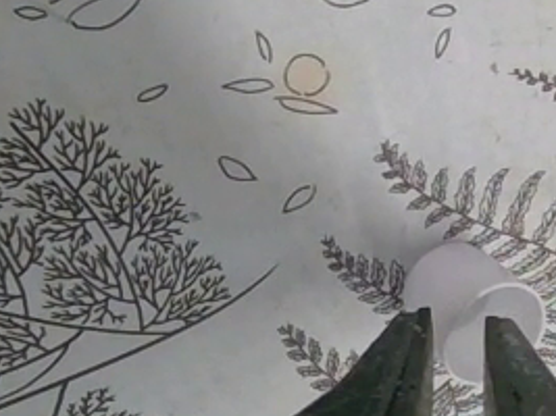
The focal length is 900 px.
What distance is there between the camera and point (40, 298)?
0.15m

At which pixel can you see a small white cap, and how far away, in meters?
(477, 288), 0.169 meters

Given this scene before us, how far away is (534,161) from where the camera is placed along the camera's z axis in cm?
16.6

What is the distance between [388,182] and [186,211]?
35 mm

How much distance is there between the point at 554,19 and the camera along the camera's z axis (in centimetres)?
15.7

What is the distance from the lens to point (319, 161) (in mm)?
156

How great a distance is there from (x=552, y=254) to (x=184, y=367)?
0.244 ft

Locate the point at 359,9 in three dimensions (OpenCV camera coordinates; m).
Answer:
(0.014, -0.033, 0.148)

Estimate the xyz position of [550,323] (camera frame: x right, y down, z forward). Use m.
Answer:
(0.057, 0.024, 0.181)

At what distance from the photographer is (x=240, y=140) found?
0.496 feet

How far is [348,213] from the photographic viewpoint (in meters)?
0.16

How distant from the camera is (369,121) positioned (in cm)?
15.6

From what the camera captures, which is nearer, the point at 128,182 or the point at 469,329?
the point at 128,182

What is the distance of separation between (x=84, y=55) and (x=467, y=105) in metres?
0.06

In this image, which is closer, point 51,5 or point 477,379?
point 51,5

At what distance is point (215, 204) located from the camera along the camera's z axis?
154 millimetres

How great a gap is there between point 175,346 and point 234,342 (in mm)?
10
